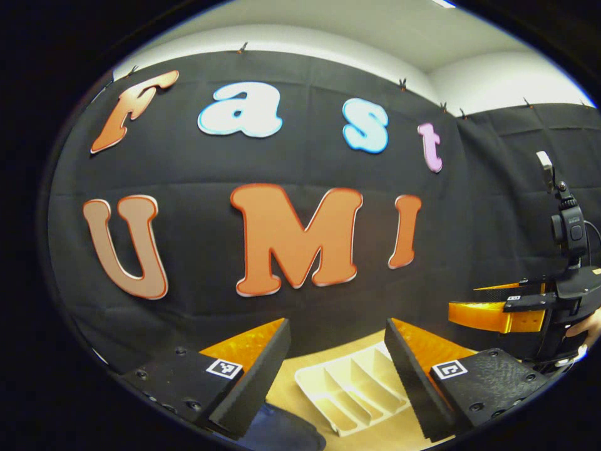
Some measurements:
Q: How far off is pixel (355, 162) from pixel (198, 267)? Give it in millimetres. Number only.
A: 559
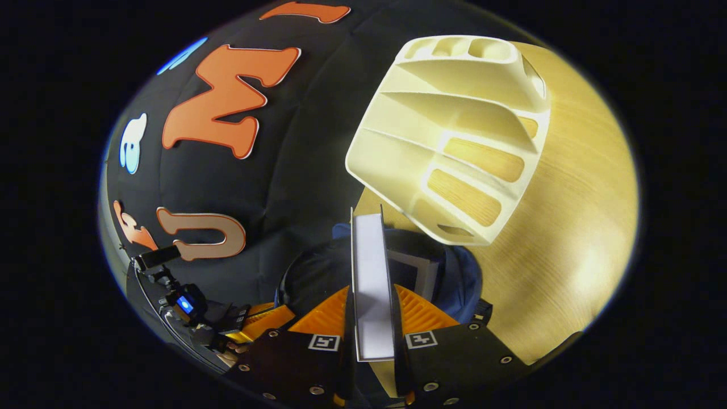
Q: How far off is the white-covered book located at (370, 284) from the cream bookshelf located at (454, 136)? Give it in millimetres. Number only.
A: 344
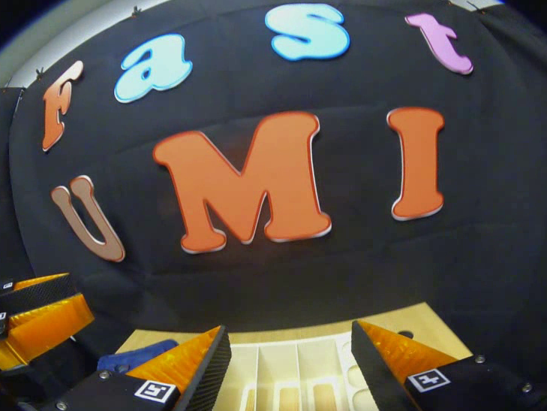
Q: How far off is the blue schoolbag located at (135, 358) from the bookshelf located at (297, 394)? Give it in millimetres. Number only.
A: 427
